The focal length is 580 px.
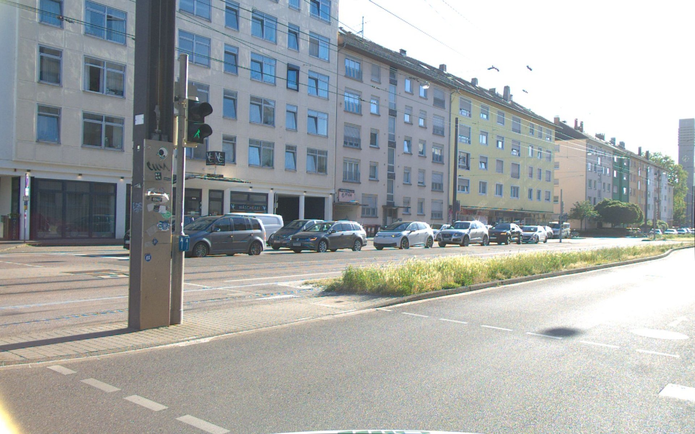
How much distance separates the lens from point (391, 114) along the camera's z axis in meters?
53.4

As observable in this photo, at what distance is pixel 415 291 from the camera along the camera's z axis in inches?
435

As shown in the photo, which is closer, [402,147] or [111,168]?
[111,168]

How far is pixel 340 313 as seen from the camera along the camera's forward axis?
29.3 ft

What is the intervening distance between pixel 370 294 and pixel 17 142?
79.5 ft

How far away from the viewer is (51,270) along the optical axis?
14571mm

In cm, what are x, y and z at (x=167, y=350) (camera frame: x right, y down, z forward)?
(-199, 140, 627)

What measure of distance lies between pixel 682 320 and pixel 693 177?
39620 millimetres

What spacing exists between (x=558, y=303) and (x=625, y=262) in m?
13.1

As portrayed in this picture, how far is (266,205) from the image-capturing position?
136 ft

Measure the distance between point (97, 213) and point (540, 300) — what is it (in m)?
27.5

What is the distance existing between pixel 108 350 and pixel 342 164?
139ft

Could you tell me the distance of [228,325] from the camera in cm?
767

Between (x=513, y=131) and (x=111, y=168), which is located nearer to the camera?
(x=111, y=168)

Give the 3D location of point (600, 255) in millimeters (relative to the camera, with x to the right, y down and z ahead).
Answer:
(8925, 1449, 21090)

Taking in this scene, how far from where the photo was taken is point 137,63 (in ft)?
24.4

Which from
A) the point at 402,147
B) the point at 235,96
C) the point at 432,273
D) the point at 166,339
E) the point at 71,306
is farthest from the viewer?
the point at 402,147

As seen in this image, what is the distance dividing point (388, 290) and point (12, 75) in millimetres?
25361

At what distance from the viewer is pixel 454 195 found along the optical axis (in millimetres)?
56402

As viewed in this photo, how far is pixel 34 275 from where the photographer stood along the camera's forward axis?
43.8 ft

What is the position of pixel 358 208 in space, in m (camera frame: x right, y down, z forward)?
(0.44, -0.45, 49.74)

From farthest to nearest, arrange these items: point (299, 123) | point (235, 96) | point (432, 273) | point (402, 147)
point (402, 147)
point (299, 123)
point (235, 96)
point (432, 273)

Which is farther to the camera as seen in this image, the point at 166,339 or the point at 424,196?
the point at 424,196
